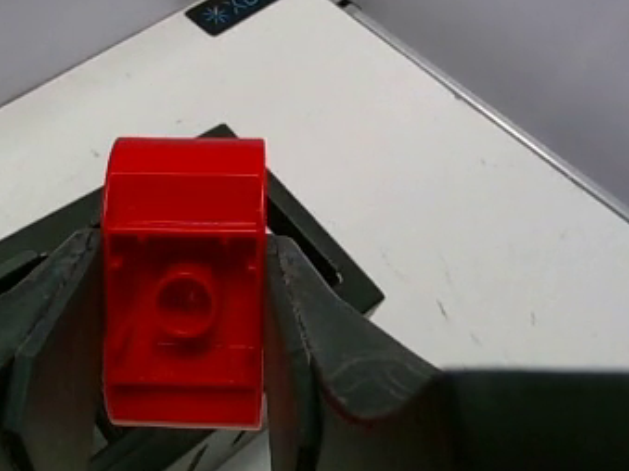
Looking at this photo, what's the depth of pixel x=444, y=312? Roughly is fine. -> ~47 cm
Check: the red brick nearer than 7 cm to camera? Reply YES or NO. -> NO
